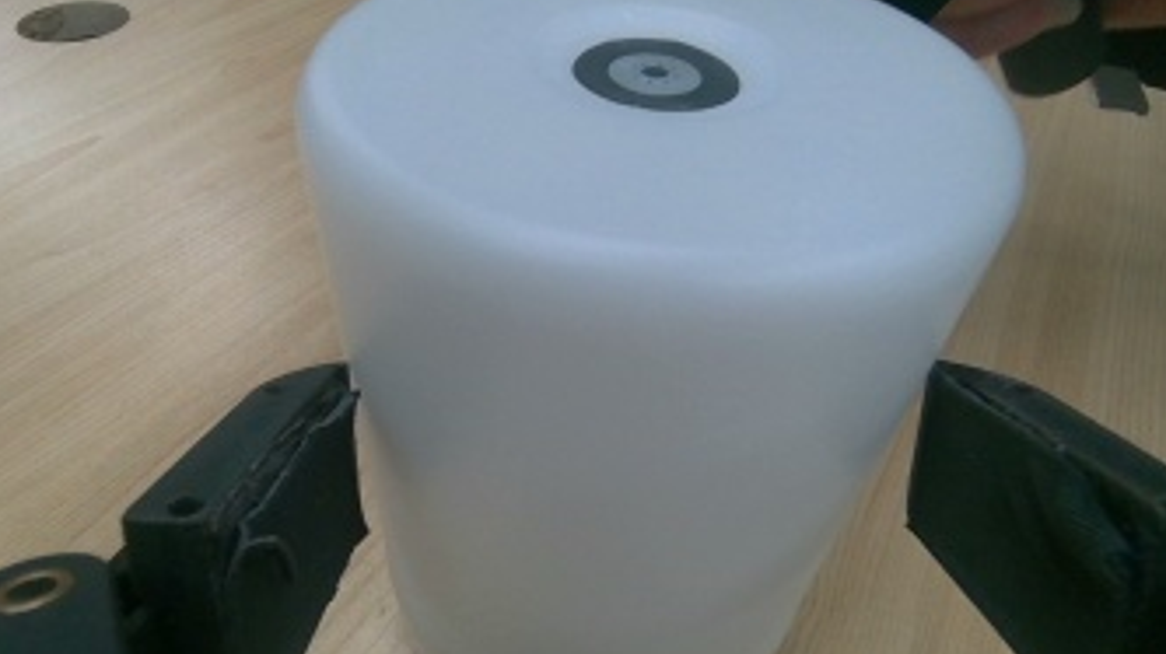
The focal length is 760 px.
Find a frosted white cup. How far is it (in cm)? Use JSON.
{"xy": [653, 285], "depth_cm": 5.7}
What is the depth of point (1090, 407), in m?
0.219
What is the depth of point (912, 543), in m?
0.184
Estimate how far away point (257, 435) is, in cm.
7.5
